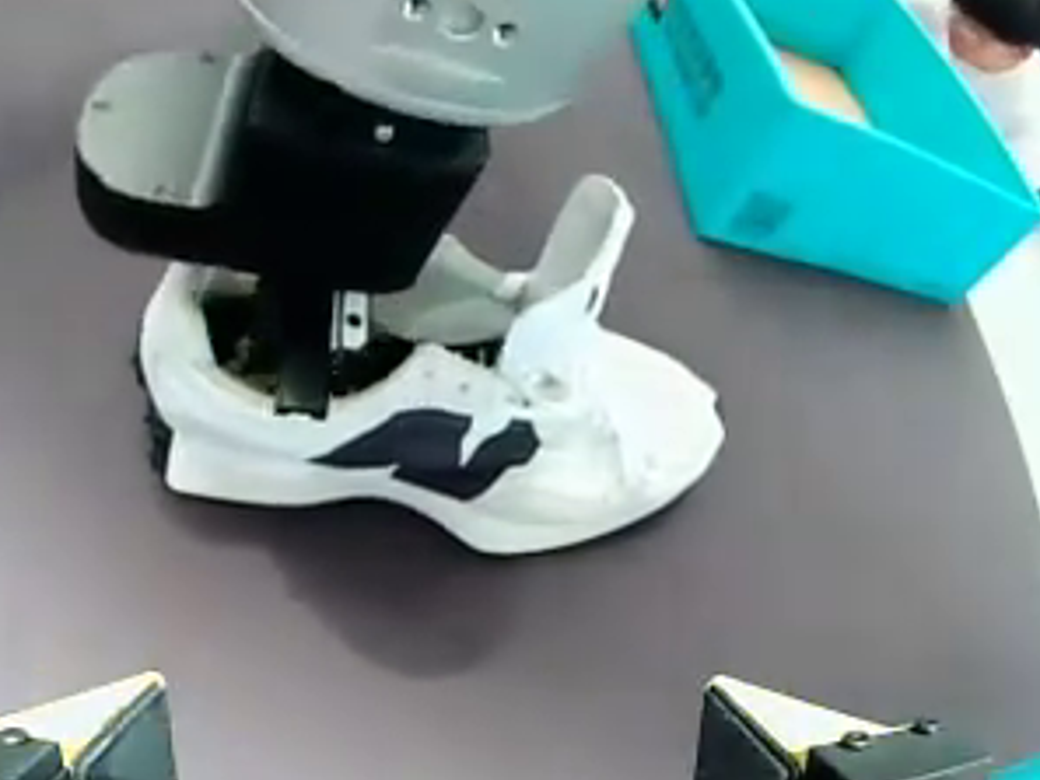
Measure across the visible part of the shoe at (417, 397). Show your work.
Real span ≈ 24.0 cm
Endpoints: (162, 451), (645, 349)
Span in the image = √((645 - 162)² + (451 - 349)²) = 494 px
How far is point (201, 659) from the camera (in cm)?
31.0
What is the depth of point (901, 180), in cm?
43.6
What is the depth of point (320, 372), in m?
0.234
